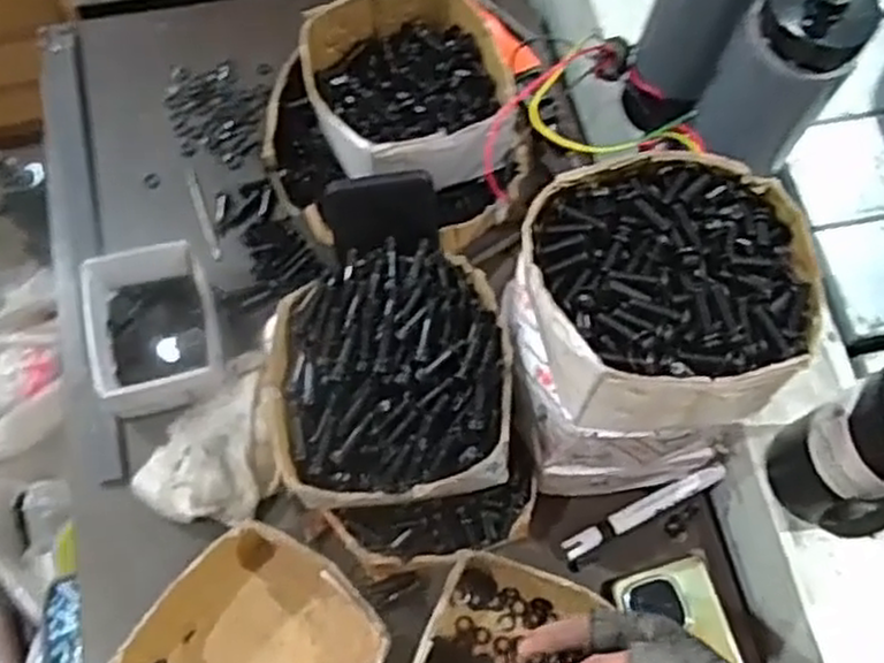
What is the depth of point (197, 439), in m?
0.647
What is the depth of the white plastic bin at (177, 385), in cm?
69.4
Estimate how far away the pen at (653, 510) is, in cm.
66.9
